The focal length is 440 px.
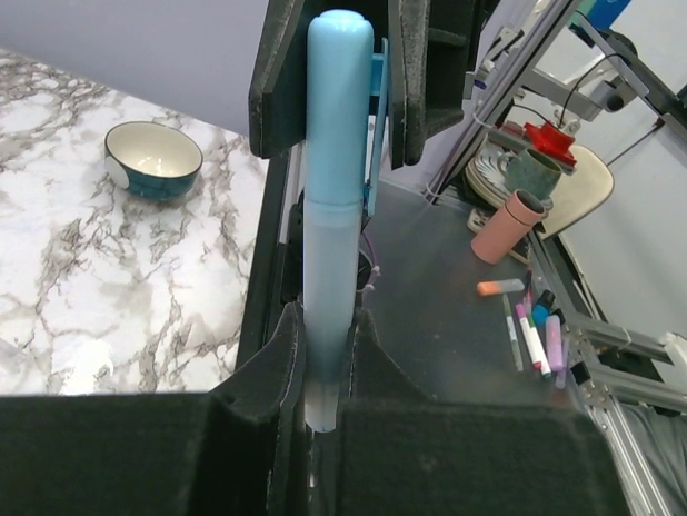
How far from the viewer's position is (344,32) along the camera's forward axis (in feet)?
0.28

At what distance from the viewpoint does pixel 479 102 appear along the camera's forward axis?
770 mm

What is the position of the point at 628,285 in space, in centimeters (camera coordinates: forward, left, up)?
(233.6, -156.1, -14.9)

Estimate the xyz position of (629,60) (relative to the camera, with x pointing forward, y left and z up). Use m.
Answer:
(0.643, -0.431, 0.297)

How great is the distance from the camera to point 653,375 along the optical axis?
31.41 inches

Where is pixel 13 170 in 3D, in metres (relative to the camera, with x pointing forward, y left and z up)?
(0.517, 0.390, 0.103)

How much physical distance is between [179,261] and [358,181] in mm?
474

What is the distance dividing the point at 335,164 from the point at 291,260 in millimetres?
512

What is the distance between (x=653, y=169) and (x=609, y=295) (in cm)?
74.3

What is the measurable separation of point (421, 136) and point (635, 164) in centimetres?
301.0

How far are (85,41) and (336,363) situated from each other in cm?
81.5

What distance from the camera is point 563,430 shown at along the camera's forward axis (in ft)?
0.10

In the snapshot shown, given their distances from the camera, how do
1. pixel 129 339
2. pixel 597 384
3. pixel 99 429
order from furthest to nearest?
pixel 597 384 → pixel 129 339 → pixel 99 429

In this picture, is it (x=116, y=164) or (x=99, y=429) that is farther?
(x=116, y=164)

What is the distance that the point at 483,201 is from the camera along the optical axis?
0.93m

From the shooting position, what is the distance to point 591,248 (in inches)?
104.04

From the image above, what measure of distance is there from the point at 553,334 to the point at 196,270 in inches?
22.65

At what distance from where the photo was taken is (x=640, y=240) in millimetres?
2334

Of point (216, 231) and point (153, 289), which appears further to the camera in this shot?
point (216, 231)

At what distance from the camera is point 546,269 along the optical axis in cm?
88.7

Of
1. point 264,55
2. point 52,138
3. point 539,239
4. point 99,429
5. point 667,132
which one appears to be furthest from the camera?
point 667,132

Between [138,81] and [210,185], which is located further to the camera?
[138,81]

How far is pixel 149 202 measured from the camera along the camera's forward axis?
572mm
